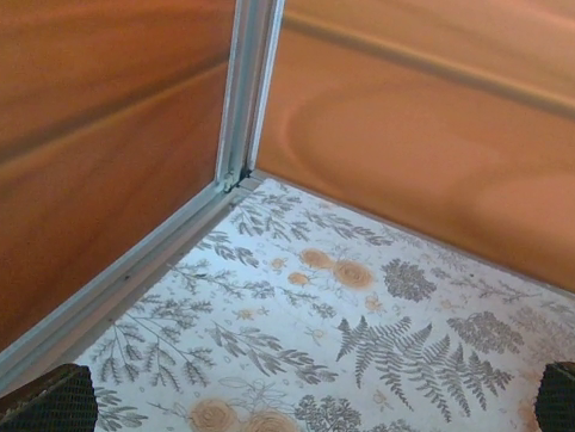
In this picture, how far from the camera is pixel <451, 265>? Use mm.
about 509 mm
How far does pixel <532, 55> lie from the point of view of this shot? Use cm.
about 45.4 cm
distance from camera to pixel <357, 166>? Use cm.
about 58.0 cm
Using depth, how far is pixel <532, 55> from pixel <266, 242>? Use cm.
about 32.6 cm
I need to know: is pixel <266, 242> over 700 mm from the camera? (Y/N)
N
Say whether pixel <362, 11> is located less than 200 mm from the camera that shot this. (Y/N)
N
